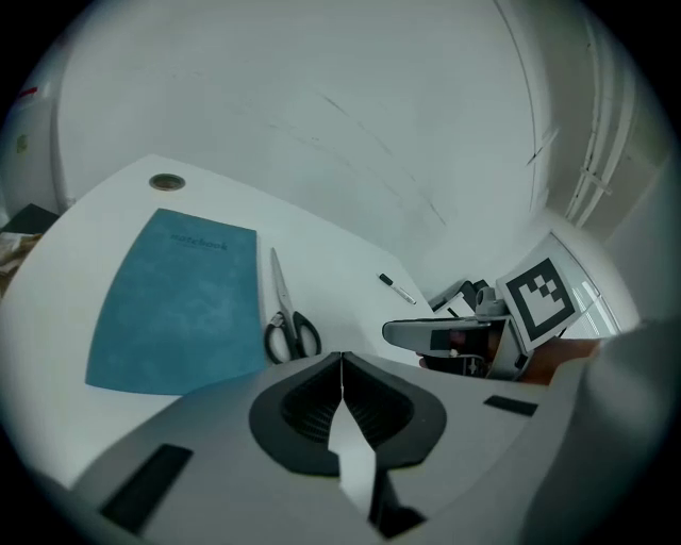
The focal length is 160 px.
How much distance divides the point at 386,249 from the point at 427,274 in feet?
2.110

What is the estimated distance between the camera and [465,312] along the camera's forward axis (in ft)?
2.795

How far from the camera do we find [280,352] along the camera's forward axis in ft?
0.494

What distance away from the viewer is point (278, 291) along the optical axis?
0.660 feet

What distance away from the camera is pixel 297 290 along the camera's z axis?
22.6 cm

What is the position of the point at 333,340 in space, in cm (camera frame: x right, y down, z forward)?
(-0.9, 9.0, 20.5)

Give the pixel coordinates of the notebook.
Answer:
(176,303)

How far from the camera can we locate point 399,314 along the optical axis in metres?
0.365

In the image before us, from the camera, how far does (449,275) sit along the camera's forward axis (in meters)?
1.520

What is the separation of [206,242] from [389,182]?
27.84 inches

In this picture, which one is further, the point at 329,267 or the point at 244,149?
the point at 244,149

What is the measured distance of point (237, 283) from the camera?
0.518ft

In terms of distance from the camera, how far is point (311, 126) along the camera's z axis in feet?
1.344

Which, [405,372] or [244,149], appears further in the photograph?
[244,149]

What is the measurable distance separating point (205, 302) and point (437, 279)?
1.769 meters

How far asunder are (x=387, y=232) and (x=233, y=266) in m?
0.815

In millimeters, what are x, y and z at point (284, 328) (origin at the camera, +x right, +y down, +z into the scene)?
(-60, 61, 164)

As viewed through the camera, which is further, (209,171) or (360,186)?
(360,186)
